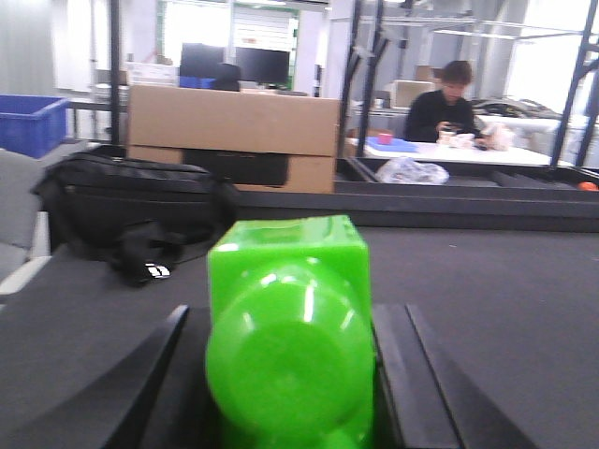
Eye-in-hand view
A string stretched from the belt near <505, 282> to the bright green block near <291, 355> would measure 85 cm.
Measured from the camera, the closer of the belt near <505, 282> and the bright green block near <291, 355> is the bright green block.
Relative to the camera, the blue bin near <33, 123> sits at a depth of 144 cm.
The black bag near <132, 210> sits 82 cm from the camera.
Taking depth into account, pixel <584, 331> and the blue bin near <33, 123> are 150 cm apart.
